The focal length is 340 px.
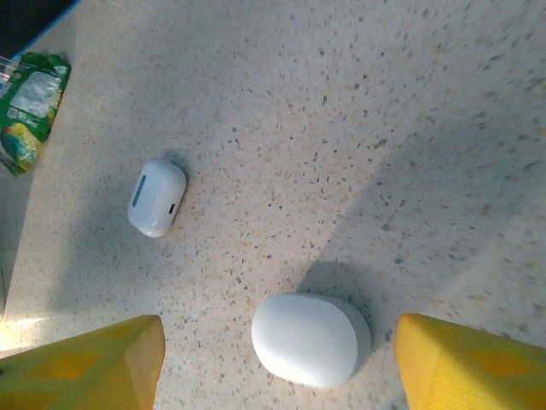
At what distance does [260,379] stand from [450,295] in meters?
0.118

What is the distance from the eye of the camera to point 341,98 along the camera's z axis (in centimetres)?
19.3

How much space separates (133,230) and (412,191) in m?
0.237

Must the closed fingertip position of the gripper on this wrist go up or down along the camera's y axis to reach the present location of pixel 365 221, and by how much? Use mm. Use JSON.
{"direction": "up", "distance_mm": 28}

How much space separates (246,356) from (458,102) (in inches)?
7.18

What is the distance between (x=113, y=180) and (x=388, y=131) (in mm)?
270

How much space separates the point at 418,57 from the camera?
0.559 ft

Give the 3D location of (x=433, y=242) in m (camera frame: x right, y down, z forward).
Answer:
(0.074, 0.016, 0.153)

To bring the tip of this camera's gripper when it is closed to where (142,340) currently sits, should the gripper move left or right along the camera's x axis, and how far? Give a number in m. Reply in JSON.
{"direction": "left", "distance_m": 0.033}

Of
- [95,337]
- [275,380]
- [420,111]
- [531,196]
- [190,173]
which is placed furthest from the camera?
[190,173]

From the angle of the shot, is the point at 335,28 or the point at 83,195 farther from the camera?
the point at 83,195

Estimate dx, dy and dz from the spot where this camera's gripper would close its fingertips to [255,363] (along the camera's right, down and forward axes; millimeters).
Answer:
(-13, 59, 108)

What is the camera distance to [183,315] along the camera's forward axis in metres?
0.243

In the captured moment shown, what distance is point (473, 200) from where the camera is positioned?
147 millimetres

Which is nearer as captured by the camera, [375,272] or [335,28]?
[375,272]

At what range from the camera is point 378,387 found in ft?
0.518

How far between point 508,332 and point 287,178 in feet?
0.435

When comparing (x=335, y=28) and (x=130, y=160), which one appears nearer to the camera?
(x=335, y=28)

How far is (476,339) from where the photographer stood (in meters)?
0.073

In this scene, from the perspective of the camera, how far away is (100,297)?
1.028ft

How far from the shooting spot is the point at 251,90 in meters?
0.237

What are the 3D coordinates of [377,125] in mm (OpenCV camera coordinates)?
(55, -45, 178)

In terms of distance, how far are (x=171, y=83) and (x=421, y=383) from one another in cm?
29.6

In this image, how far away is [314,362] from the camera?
151 mm

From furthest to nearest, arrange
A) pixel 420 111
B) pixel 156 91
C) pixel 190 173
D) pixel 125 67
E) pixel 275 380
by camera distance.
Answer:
pixel 125 67 > pixel 156 91 > pixel 190 173 > pixel 275 380 > pixel 420 111

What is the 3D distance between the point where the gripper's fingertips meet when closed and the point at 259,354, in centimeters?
8.8

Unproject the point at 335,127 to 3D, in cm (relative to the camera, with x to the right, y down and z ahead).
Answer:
(3.5, -4.7, 19.3)
